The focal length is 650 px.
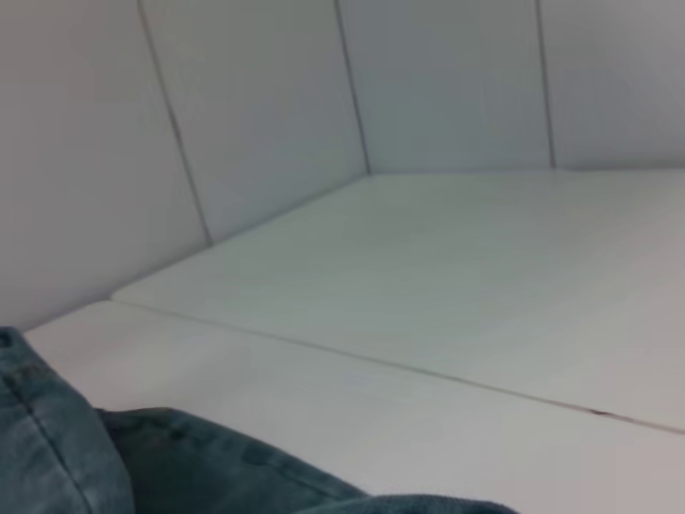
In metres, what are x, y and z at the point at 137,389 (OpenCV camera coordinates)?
(-0.204, 0.125, 0.626)

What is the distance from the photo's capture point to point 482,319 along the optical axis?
59.5 cm

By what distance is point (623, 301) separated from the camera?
0.569 metres

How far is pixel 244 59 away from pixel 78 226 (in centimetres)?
35.7

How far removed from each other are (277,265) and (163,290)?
161 mm

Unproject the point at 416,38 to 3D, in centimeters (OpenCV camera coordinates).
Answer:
(10.8, -35.4, 104.6)

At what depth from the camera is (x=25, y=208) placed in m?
0.801

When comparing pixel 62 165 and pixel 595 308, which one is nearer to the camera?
pixel 595 308

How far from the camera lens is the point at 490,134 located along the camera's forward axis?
41.12 inches

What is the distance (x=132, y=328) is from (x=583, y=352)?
533 millimetres

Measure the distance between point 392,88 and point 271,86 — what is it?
21.5 cm

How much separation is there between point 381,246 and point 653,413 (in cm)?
49.0

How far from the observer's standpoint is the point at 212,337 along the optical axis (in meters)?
0.707

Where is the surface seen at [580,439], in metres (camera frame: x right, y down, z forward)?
(0.143, 0.112, 0.405)

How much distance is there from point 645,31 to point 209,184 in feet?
2.073

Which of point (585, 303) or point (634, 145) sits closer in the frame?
point (585, 303)

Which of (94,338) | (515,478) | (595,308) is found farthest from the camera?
(94,338)

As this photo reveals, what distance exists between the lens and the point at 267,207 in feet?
3.478

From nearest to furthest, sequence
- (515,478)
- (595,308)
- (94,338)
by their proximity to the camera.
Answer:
(515,478) < (595,308) < (94,338)

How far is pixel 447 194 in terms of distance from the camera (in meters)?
1.035

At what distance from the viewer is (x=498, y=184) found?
3.340 ft

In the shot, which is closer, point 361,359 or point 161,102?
point 361,359

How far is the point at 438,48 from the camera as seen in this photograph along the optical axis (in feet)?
3.383
